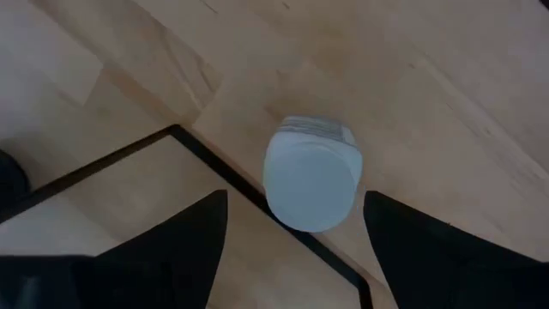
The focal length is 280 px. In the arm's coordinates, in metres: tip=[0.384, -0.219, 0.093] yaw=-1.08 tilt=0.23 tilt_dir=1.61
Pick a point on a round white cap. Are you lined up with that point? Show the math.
Round white cap: at (307, 177)
Where the gripper would land: (307, 186)
Gap right in the picture ~ 0.000 m
Gap up in the picture ~ 0.004 m
Picture right, in the arm's axes = (cos(yaw), sin(yaw)) = (cos(-1.08), sin(-1.08)) = (0.471, -0.882)
Picture up, in the arm's axes = (-sin(yaw), cos(yaw)) = (0.882, 0.471)
Move = gap right * picture right + gap up * picture up = 0.000 * (0.471, -0.882) + 0.004 * (0.882, 0.471) = (0.004, 0.002) m
New position = tip + move = (0.384, -0.219) + (0.004, 0.002) = (0.388, -0.217) m
Distance to move = sqrt(0.004**2 + 0.002**2) = 0.004 m
Lined up (within 0.02 m)? 0.004 < 0.02, so yes
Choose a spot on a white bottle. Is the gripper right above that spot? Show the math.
White bottle: at (313, 160)
Where the gripper would land: (307, 186)
Gap right in the picture ~ 0.002 m
Gap up in the picture ~ 0.012 m
Picture right, in the arm's axes = (cos(yaw), sin(yaw)) = (cos(-1.08), sin(-1.08)) = (0.471, -0.882)
Picture up, in the arm's axes = (-sin(yaw), cos(yaw)) = (0.882, 0.471)
Move = gap right * picture right + gap up * picture up = 0.002 * (0.471, -0.882) + 0.012 * (0.882, 0.471) = (0.012, 0.004) m
New position = tip + move = (0.384, -0.219) + (0.012, 0.004) = (0.396, -0.215) m
Distance to move = sqrt(0.012**2 + 0.004**2) = 0.013 m
Lined up (within 0.02 m)? 0.013 < 0.02, so yes
